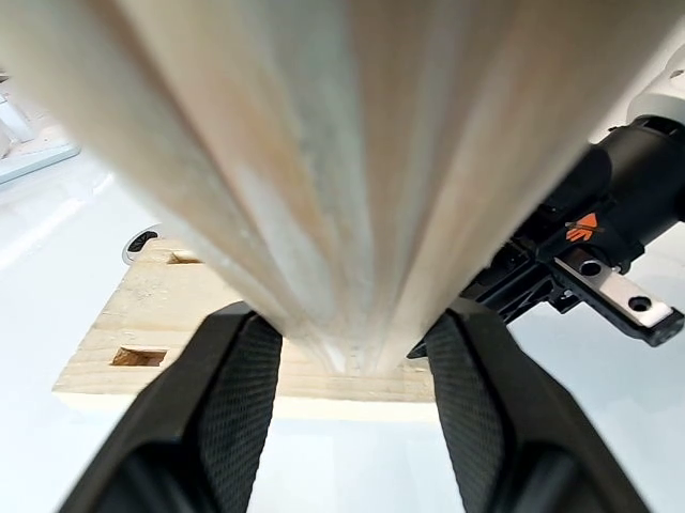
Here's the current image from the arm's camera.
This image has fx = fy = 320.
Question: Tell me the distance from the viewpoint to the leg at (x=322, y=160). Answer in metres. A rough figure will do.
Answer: About 0.05 m from the camera.

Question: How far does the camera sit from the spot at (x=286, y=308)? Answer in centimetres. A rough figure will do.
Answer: The depth is 7 cm.

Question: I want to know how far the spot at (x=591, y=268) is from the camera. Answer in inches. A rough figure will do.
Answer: Around 5 in.

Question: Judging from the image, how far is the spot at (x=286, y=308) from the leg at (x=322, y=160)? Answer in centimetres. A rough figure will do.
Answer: Just about 4 cm.

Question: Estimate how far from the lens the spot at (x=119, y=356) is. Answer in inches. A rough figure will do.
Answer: That's 8 in.

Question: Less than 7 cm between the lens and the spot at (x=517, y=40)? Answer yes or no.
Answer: Yes.

